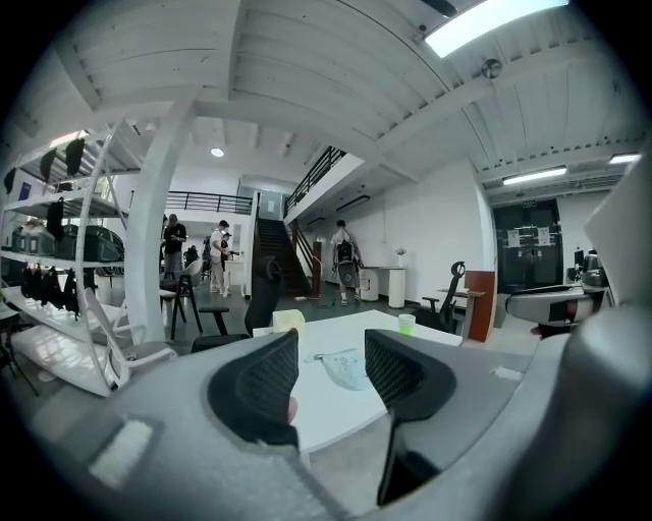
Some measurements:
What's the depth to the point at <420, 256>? About 251.5 cm.
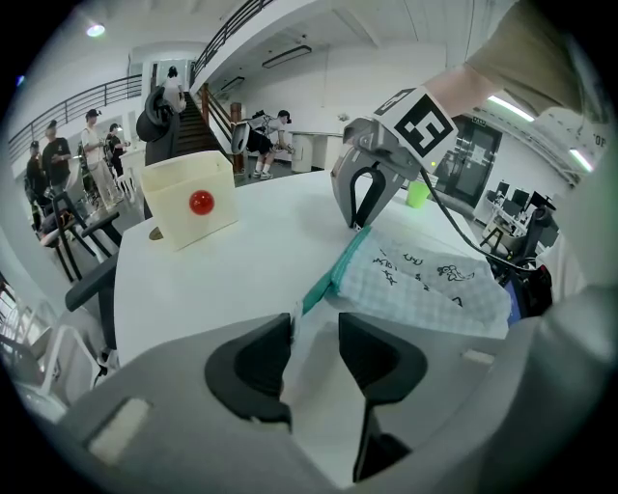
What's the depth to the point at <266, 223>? About 22.1 cm.
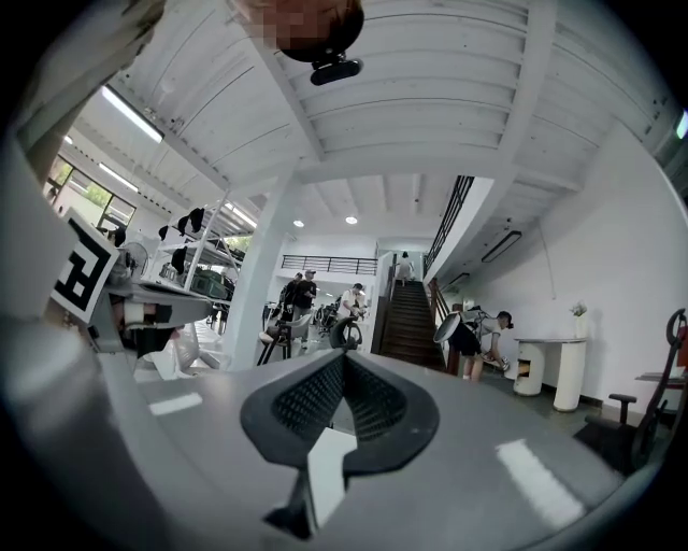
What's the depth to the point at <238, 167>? About 190.3 cm.
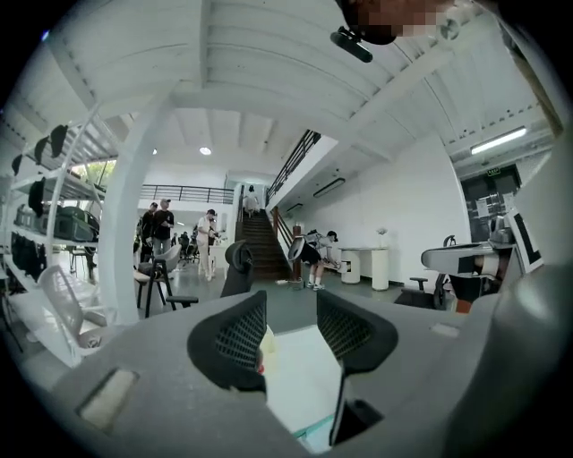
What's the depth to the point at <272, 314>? About 146.3 cm.
